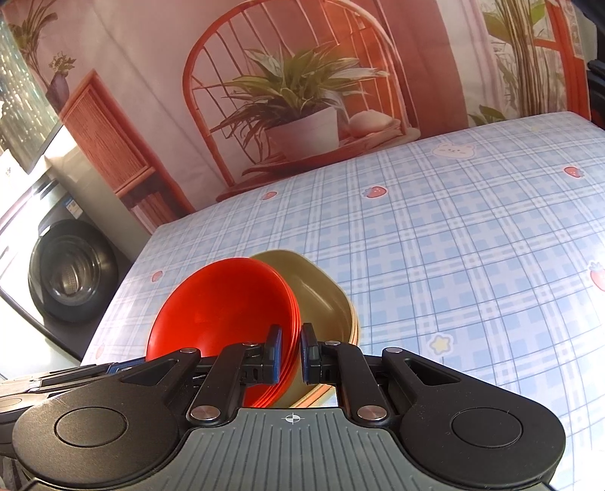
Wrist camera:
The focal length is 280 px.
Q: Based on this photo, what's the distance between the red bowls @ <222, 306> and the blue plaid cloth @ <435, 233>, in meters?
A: Approx. 0.202 m.
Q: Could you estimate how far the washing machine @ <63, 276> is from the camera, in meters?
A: Approx. 1.041 m.
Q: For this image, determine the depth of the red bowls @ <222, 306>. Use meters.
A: Approx. 0.191 m.
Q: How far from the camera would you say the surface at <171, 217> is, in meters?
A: Approx. 0.677 m.
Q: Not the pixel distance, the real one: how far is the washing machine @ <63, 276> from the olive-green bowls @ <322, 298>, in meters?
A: Approx. 1.382 m.
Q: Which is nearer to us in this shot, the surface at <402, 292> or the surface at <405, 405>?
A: The surface at <405, 405>.
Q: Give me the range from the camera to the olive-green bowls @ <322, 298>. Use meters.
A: Approx. 0.222 m.
